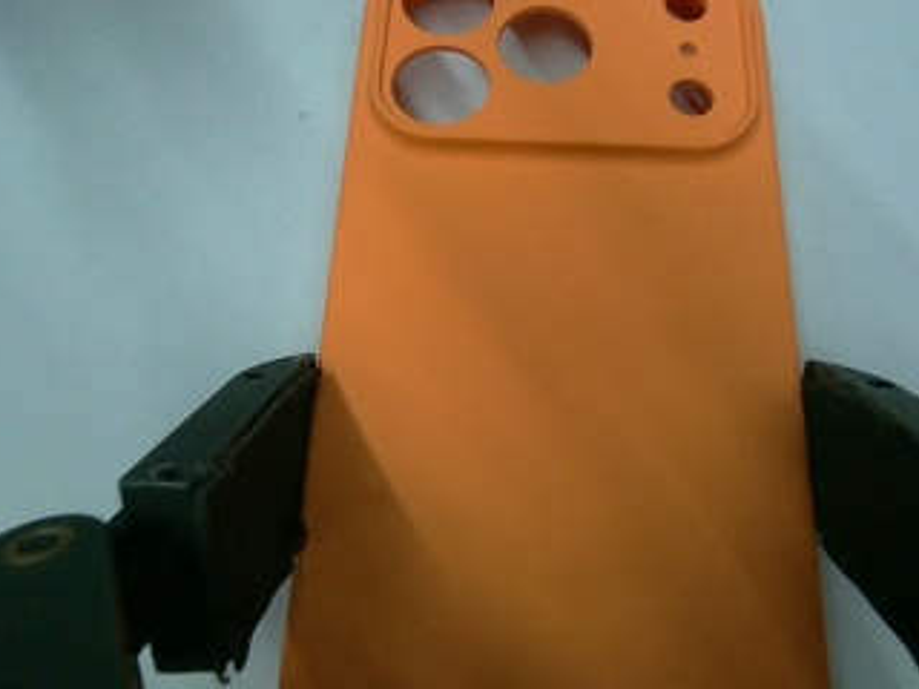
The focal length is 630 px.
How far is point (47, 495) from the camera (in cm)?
10.3
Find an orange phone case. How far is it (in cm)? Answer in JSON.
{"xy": [564, 526], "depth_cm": 7.9}
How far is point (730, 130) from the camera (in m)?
0.09
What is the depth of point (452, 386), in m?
0.09
